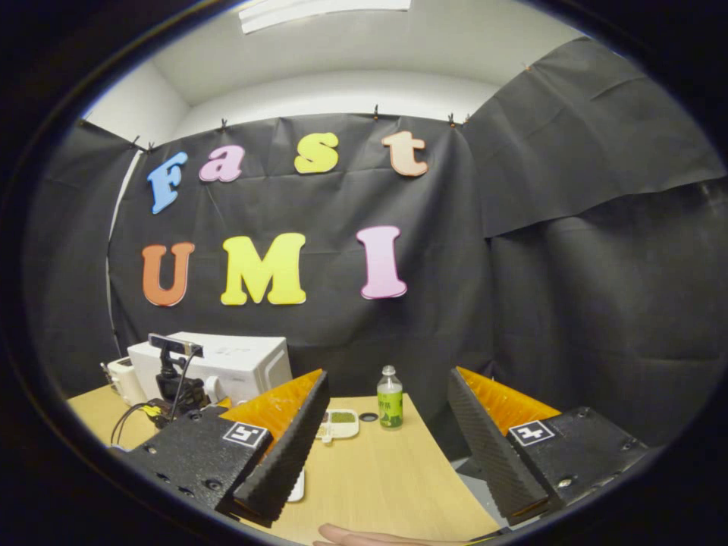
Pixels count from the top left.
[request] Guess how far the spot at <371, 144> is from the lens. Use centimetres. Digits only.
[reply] 96.0
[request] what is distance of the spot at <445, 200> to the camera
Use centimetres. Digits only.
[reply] 92.4
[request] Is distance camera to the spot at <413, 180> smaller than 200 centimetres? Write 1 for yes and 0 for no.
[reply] 1
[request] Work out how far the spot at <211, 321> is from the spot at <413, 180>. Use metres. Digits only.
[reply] 1.070
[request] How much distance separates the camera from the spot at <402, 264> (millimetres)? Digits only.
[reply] 880
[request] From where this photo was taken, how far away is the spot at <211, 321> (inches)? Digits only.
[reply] 33.3
